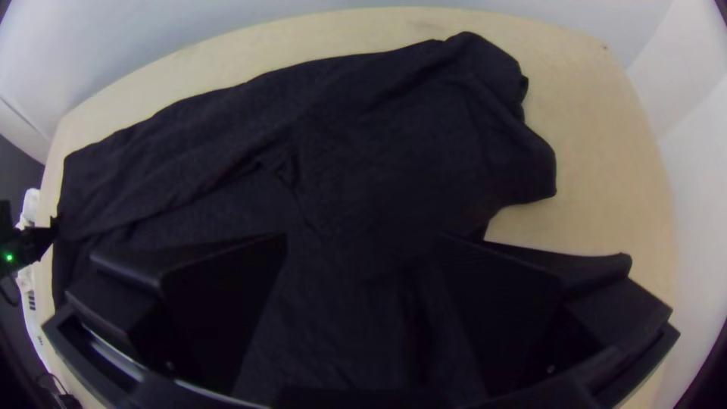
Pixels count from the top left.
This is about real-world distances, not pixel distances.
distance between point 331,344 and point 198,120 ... 21.9 cm.
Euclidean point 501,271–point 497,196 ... 10.2 cm.
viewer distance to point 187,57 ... 25.9 cm.
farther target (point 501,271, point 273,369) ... Point 273,369.
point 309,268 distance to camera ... 15.4 cm.
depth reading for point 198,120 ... 20.6 cm.
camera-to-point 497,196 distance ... 15.4 cm.
